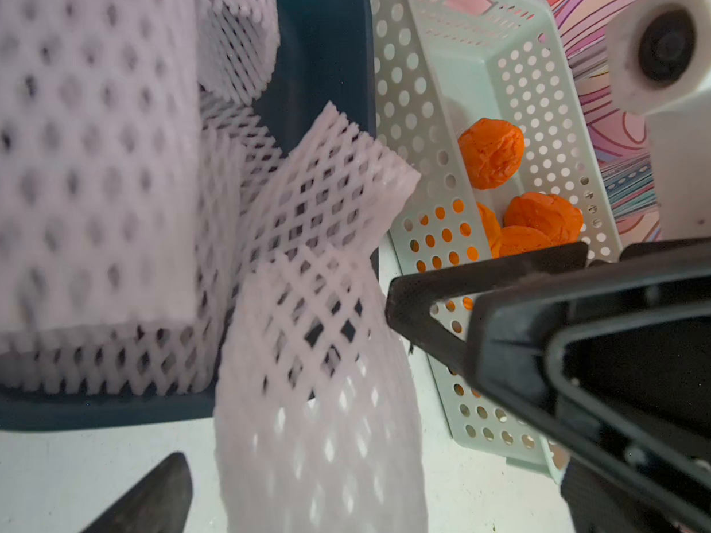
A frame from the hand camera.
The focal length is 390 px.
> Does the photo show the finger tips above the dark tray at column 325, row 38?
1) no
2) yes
1
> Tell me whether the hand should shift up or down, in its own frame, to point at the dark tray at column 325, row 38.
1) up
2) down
1
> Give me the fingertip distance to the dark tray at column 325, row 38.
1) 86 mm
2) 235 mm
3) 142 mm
2
